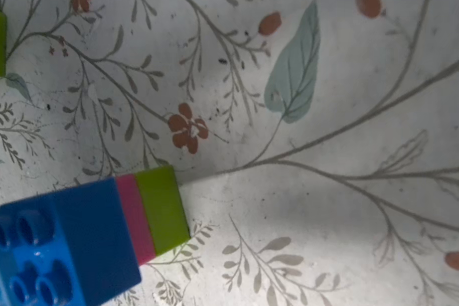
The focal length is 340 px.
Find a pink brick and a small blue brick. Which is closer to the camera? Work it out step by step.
Pink brick: pixel (134, 215), depth ≈ 11.9 cm
Small blue brick: pixel (41, 252), depth ≈ 9.7 cm
Compare the depths: 9.7 < 11.9
Answer: small blue brick
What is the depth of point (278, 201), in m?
0.120
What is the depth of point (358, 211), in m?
0.107
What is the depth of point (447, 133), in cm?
9.0
